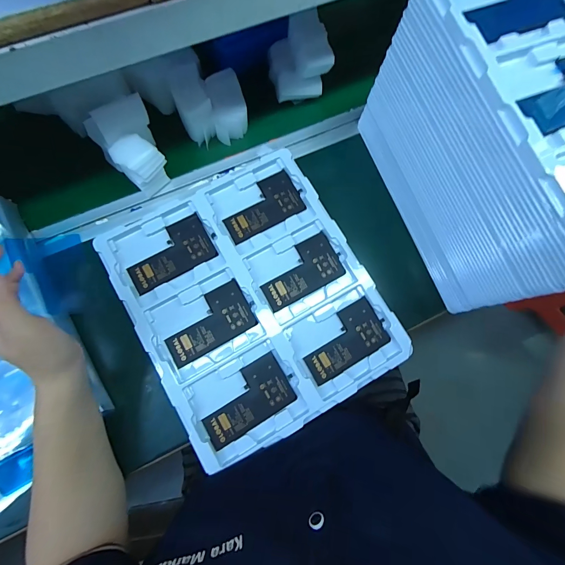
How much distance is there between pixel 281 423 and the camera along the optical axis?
36.0 centimetres

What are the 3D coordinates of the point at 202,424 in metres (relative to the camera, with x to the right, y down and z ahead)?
(-0.092, 0.164, 0.358)

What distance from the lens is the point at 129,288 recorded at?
0.380 meters

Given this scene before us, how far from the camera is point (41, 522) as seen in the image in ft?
0.984

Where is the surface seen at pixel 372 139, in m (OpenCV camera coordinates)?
(0.135, -0.214, 0.464)

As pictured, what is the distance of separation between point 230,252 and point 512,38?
1.154ft

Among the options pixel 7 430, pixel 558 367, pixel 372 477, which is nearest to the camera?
pixel 372 477

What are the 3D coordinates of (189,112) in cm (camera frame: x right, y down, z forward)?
(-12.4, -22.8, 41.7)

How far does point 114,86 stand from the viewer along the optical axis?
441 millimetres

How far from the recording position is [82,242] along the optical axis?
16.49 inches

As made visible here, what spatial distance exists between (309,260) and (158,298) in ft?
0.640

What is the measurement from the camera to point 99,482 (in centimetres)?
32.3

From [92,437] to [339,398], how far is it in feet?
0.881

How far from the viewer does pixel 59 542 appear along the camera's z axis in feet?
0.992

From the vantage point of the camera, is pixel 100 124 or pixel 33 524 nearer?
pixel 33 524

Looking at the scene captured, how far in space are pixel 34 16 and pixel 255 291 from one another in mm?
299

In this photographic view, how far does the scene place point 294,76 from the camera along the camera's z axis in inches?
17.51

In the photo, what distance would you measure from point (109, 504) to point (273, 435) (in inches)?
7.36

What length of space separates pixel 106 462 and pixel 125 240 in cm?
25.5

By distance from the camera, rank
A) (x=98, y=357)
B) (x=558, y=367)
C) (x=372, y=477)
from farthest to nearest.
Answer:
(x=98, y=357)
(x=558, y=367)
(x=372, y=477)

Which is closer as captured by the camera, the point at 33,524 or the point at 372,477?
the point at 372,477

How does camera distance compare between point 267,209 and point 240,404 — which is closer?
point 240,404

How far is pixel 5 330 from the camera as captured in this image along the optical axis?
25.6cm
